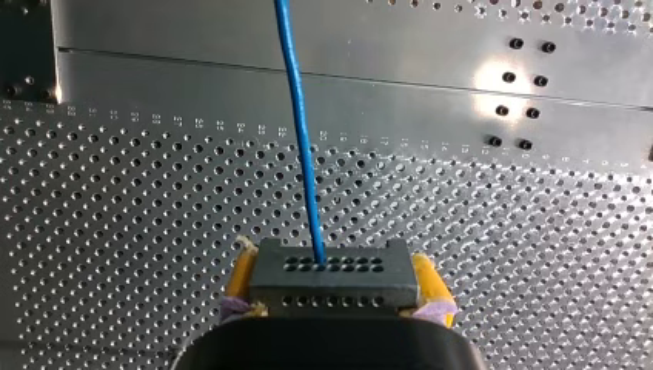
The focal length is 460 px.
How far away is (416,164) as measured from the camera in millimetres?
459

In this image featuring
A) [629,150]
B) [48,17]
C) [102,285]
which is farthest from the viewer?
[102,285]

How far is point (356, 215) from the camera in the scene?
0.475 meters

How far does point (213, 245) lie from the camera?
48.5 centimetres

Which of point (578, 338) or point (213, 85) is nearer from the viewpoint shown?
point (213, 85)

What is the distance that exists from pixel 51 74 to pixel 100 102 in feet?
0.154

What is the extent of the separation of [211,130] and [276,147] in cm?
6.4

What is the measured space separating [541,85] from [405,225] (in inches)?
7.23

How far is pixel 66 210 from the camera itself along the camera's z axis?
0.469m

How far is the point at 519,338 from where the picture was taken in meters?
0.524

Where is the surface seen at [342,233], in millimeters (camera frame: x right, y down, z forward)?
(15, 37, 482)

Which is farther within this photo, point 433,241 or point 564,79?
point 433,241

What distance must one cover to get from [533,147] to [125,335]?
474 millimetres

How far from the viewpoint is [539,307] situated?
1.677ft

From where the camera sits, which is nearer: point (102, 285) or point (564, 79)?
point (564, 79)

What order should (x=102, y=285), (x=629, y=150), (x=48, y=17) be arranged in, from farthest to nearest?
(x=102, y=285), (x=629, y=150), (x=48, y=17)

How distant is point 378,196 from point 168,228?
8.56 inches

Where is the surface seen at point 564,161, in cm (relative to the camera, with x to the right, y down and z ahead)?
(23.3, -3.6, 45.9)

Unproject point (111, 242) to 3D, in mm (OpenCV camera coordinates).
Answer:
(-224, 46, 481)

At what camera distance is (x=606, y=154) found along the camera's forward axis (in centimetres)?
45.8

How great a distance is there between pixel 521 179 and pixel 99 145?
41.7cm

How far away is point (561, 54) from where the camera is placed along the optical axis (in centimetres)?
42.8

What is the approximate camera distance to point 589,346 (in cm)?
52.7
